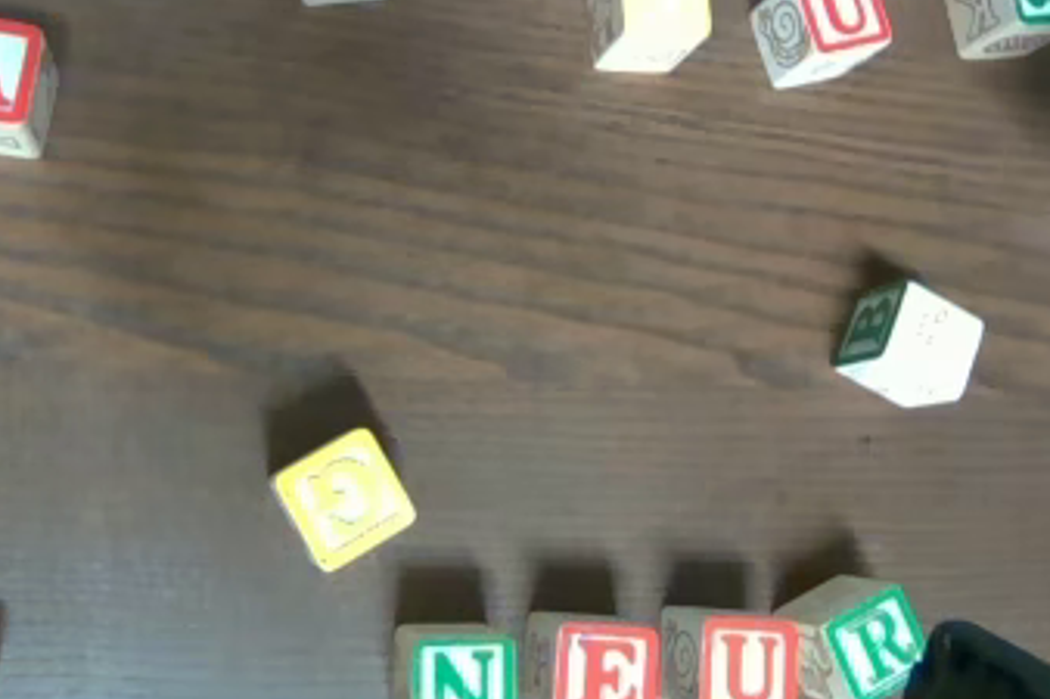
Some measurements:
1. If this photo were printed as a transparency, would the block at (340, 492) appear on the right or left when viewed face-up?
left
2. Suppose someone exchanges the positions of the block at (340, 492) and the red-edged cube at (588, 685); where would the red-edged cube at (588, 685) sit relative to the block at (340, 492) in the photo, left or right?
left
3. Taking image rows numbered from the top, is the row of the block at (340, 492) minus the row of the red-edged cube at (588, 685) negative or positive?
negative
